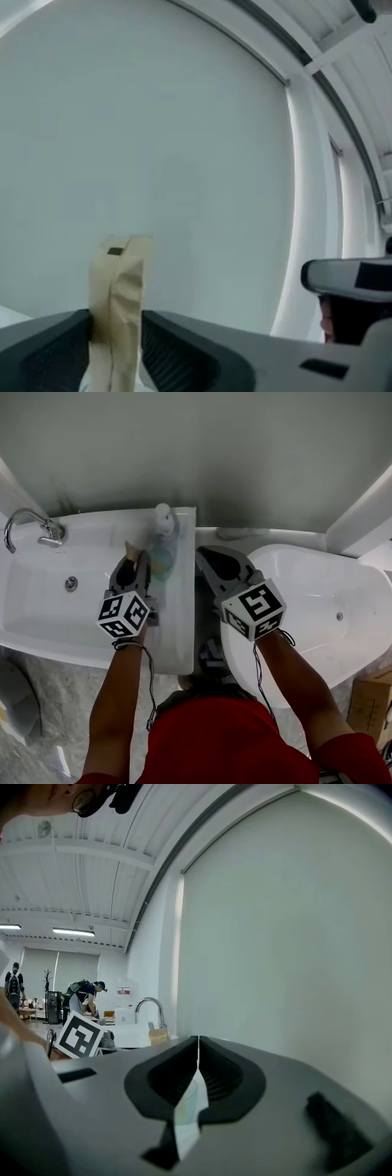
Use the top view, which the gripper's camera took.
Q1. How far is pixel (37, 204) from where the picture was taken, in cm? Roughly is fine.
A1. ~33 centimeters

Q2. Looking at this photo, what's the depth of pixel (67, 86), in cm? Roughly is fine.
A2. ~44 centimeters

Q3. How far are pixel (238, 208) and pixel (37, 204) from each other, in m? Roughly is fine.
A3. ~0.68 meters

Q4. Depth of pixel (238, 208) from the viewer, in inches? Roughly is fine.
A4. ~30 inches

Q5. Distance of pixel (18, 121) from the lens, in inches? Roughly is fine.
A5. ~13 inches

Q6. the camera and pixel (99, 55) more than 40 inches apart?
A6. no

